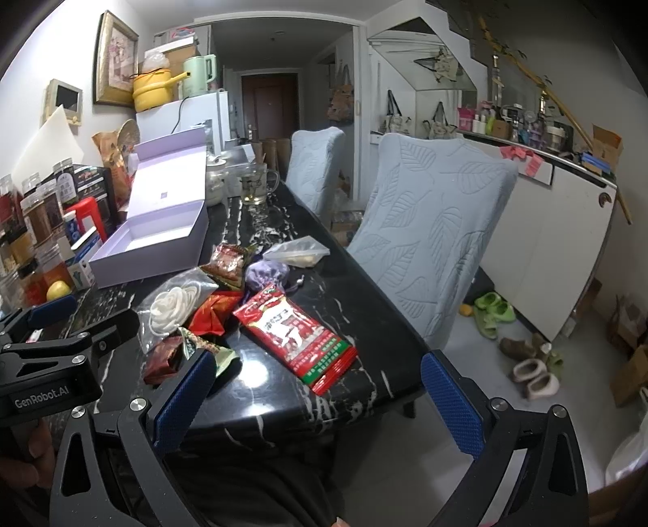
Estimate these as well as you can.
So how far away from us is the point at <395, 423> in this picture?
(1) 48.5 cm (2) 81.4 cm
(2)
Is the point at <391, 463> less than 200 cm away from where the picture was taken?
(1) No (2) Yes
(2)
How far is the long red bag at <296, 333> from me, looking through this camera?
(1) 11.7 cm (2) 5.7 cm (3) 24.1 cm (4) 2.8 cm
(3)
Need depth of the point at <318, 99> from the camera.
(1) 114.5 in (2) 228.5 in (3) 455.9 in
(1)
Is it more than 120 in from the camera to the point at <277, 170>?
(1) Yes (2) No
(2)
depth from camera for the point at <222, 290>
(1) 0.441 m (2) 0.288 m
(2)
